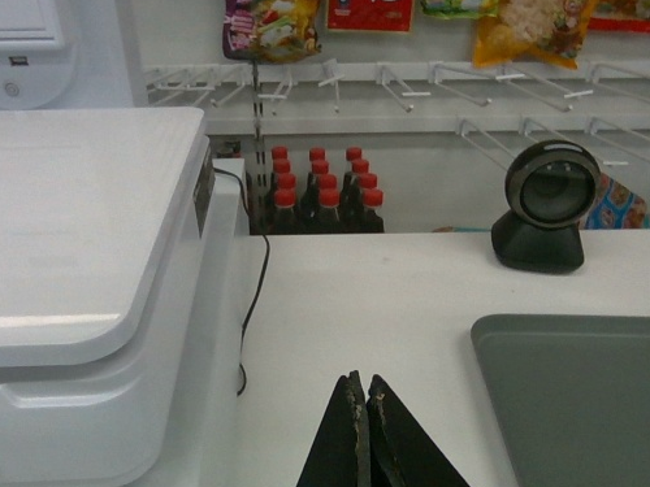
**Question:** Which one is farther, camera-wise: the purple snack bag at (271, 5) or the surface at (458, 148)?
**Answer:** the surface at (458, 148)

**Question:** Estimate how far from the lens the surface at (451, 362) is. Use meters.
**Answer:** roughly 0.452m

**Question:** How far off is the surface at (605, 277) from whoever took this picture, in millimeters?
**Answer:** roughly 576mm

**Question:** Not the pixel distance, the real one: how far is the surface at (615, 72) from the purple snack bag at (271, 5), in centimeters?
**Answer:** roughly 66.0cm

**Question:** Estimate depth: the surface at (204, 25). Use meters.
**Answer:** roughly 0.941m

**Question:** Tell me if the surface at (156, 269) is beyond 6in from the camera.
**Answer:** yep

